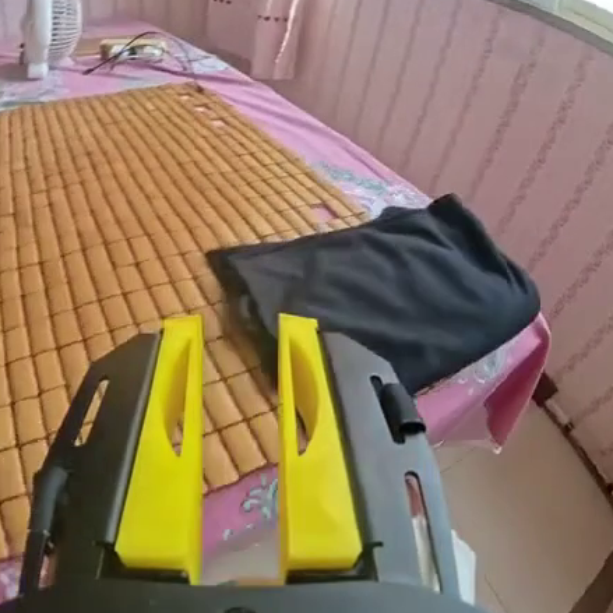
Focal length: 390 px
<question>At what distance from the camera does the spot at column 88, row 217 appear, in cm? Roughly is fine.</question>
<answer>39cm</answer>
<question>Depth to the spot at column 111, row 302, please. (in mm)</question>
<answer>315mm</answer>
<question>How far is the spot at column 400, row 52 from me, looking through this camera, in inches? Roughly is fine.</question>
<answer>41in</answer>
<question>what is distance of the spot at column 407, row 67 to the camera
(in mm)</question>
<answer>1036mm</answer>
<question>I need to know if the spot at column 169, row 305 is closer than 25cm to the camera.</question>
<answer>No</answer>
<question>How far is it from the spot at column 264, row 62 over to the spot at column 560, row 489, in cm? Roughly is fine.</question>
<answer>168cm</answer>
